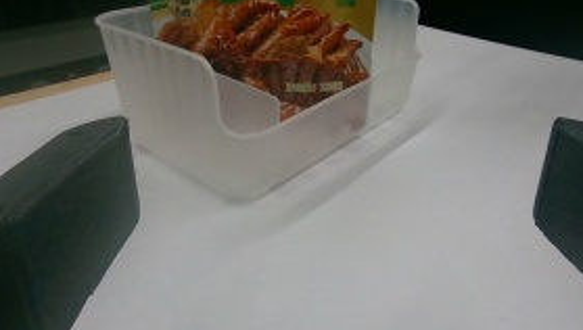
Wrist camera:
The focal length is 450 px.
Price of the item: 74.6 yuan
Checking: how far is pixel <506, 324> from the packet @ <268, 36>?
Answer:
About 0.219 m.
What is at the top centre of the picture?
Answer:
a clear plastic bin holding a food packet
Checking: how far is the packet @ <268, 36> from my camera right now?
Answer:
The camera is 0.302 m from the packet @ <268, 36>.
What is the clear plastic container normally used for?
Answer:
storing or organising things
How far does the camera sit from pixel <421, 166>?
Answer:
Looks like 0.327 m.
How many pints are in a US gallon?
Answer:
8 pints
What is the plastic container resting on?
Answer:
a white surface
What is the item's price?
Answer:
74.6 yuan
